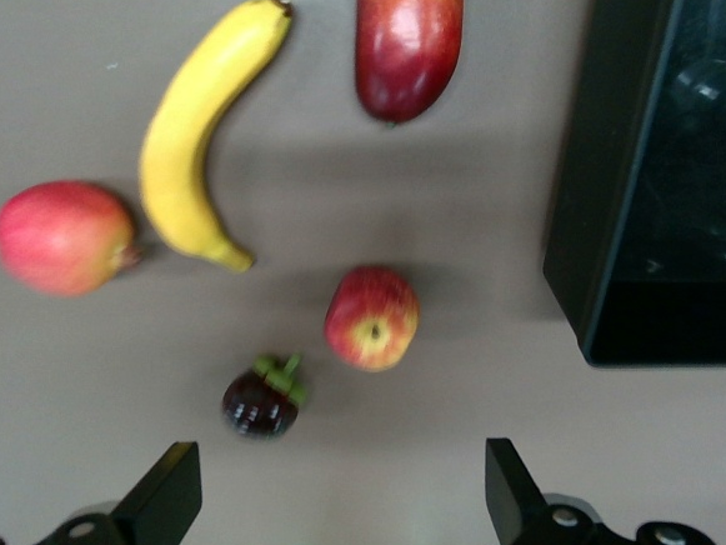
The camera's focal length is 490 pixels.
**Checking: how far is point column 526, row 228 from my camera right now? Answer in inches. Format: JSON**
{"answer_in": 14.6}

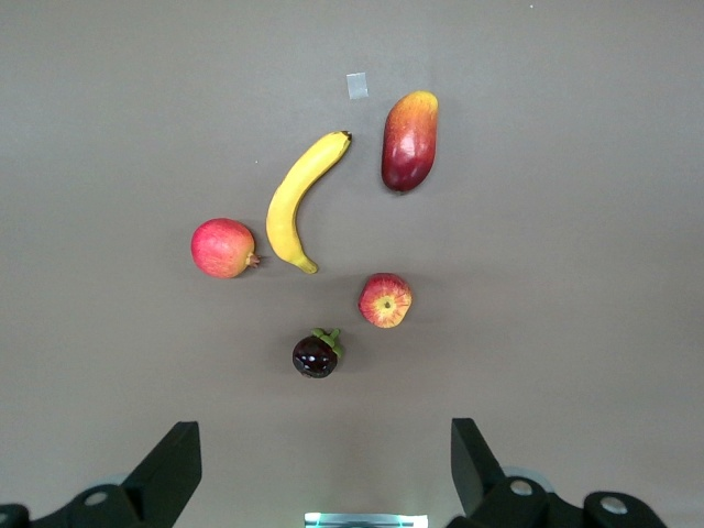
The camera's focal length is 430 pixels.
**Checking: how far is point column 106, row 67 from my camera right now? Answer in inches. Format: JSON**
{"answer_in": 21.4}

